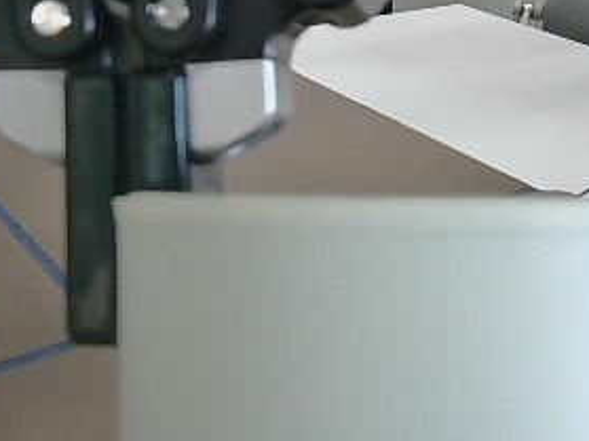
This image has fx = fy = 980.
Q1. the surface at (520, 233) vs the surface at (1, 93), which is further away
A) the surface at (520, 233)
B) the surface at (1, 93)
A1. B

Q2. The surface at (556, 22) further away than the surface at (191, 319)?
A) No
B) Yes
A2. B

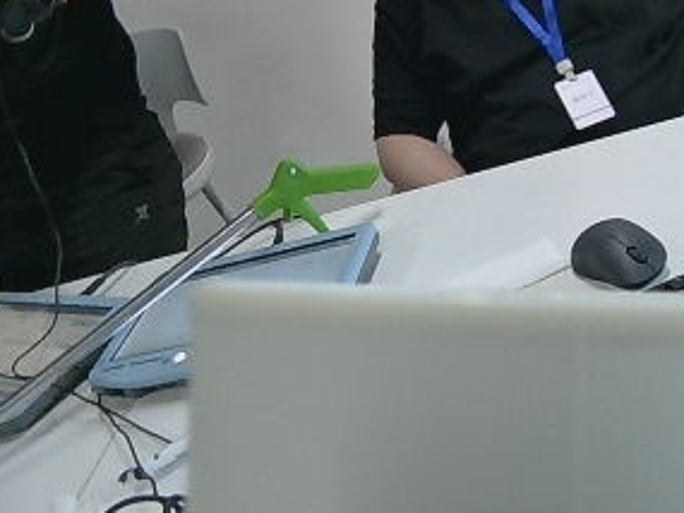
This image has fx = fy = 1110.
Q3. the surface at (654, 178) vs the surface at (147, 111), which is further away
A) the surface at (147, 111)
B) the surface at (654, 178)
A3. A

Q4. The surface at (546, 447) further away than the surface at (128, 68)?
A) No
B) Yes
A4. A

